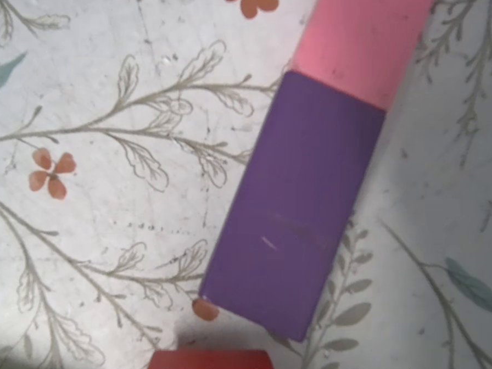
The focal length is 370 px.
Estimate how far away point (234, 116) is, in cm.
10.9
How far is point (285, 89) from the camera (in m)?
0.094
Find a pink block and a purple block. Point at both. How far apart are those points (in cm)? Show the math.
Pink block: at (365, 26), depth ≈ 9.6 cm
Purple block: at (295, 197), depth ≈ 9.3 cm
Gap across the image ≈ 4.6 cm
Depth gap = 9.6 − 9.3 = 0.3 cm
Distance = √(gap across the image² + depth gap²) = √(4.6² + 0.3²) = 4.6 cm
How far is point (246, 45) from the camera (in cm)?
11.0
